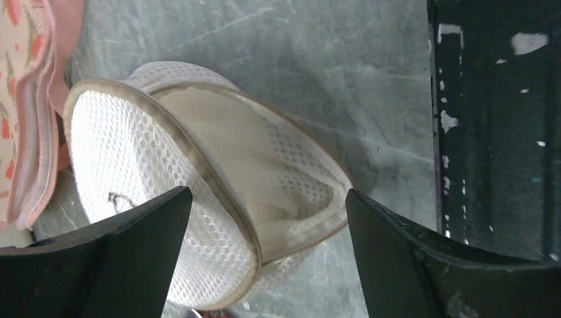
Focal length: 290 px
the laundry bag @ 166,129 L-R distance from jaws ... Left: 47 mm.
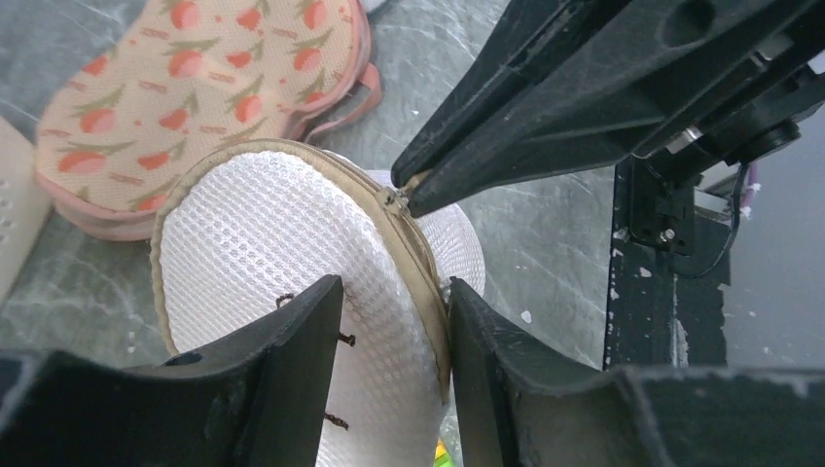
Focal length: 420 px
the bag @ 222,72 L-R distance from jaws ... Left: 161 mm.
